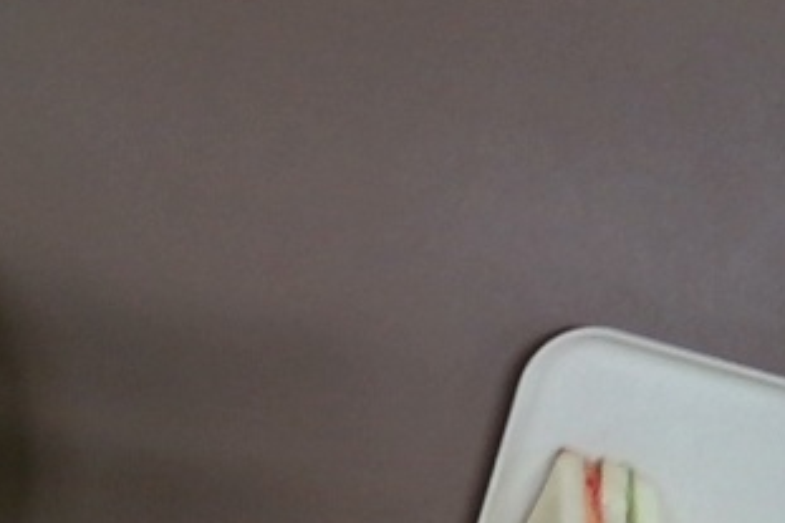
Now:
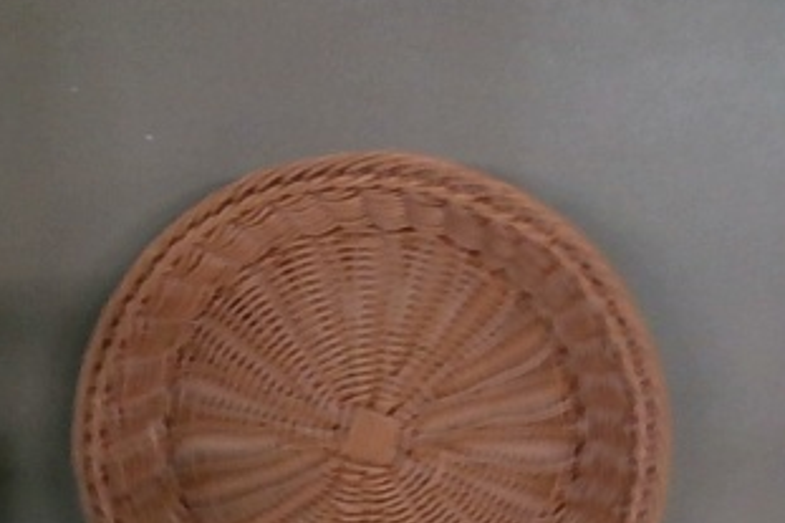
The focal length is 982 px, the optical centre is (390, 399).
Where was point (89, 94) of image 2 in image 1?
out of view
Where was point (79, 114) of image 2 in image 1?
out of view
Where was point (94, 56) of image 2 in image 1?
out of view
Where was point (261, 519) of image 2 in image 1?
out of view
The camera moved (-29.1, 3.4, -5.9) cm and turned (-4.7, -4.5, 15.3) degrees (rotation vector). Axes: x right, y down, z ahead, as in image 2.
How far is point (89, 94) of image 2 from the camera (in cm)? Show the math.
Same point in image 1: out of view, so can't triangulate
Estimated depth ≈ 49.6 cm
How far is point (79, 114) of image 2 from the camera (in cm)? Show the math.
Same point in image 1: out of view, so can't triangulate
Estimated depth ≈ 49.8 cm
